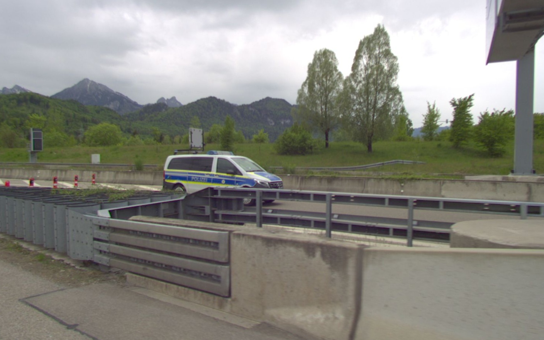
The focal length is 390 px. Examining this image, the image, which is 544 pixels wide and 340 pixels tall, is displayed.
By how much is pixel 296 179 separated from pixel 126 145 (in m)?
59.8

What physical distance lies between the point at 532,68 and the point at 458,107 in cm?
3217

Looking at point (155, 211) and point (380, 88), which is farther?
point (380, 88)

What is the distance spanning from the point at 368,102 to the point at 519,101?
86.9ft

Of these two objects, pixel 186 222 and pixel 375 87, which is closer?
pixel 186 222

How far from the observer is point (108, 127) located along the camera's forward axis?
7964cm

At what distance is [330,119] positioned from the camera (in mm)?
50112

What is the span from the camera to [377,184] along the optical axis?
1901cm

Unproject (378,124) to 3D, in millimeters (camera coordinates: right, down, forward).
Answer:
(11931, -4974, 43060)

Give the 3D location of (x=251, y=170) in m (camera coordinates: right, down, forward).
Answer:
(-0.76, 0.00, 14.76)

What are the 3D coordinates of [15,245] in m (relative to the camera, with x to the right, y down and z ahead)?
(-5.02, 1.44, 7.58)

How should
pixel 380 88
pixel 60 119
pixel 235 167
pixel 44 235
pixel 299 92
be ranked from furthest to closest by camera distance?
pixel 60 119, pixel 299 92, pixel 380 88, pixel 235 167, pixel 44 235

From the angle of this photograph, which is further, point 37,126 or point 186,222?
point 37,126

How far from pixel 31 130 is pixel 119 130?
16.1 m

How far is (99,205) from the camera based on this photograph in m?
6.51

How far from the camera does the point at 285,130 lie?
5013 centimetres

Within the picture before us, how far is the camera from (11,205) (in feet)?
26.6

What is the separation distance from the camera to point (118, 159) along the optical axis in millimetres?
58850

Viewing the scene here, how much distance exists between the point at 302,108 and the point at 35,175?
105 feet

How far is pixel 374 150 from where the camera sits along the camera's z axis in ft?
153

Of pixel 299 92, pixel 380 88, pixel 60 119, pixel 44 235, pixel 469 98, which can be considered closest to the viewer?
pixel 44 235

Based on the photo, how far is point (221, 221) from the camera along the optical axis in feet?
24.5

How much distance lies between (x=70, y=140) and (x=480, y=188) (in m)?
74.3
